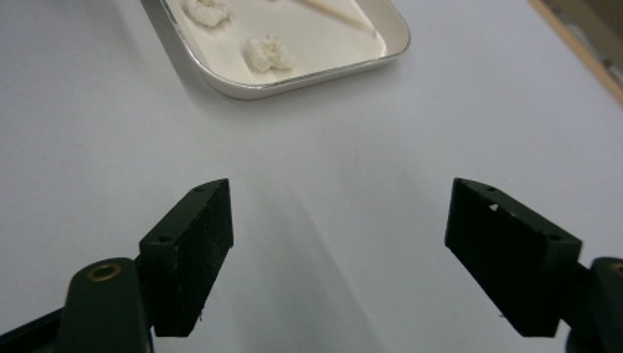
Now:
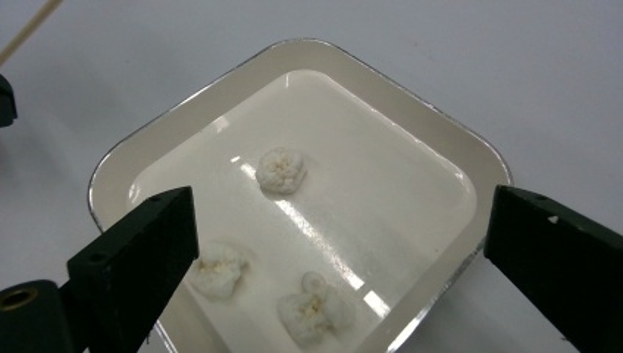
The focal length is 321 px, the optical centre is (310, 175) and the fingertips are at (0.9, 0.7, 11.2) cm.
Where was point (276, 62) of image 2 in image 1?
out of view
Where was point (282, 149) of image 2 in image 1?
out of view
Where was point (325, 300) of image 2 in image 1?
[279, 47]
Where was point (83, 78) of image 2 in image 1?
out of view
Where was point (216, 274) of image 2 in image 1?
[210, 7]
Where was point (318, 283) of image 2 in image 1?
[277, 38]
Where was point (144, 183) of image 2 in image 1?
out of view
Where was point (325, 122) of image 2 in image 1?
out of view
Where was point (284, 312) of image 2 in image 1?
[253, 45]
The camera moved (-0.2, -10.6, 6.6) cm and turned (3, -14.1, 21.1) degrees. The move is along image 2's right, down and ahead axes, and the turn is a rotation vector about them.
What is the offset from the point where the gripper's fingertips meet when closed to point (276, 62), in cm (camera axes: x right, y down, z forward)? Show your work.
Match in image 1: out of view, so can't triangulate
Depth by eye ≈ 19.0 cm
Right of the camera = (x - centre x) × depth / focal length = (276 - 310) × 19.0 / 321 = -2.0 cm
Down from the camera = (y - centre y) × depth / focal length = (62 - 175) × 19.0 / 321 = -6.7 cm
Offset = (right, down, depth) - fingertips = (-2.0, -6.7, 19.0) - (0.9, 0.7, 11.2) = (-2.9, -7.4, 7.8) cm
Would the fingertips close on that exact spot? no
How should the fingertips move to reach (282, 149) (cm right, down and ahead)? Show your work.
Match in image 1: out of view, so can't triangulate
Depth by eye ≈ 15.9 cm
Right of the camera = (x - centre x) × depth / focal length = (282 - 310) × 15.9 / 321 = -1.4 cm
Down from the camera = (y - centre y) × depth / focal length = (149 - 175) × 15.9 / 321 = -1.3 cm
Offset = (right, down, depth) - fingertips = (-1.4, -1.3, 15.9) - (0.9, 0.7, 11.2) = (-2.3, -2.0, 4.7) cm
Would the fingertips close on that exact spot? no
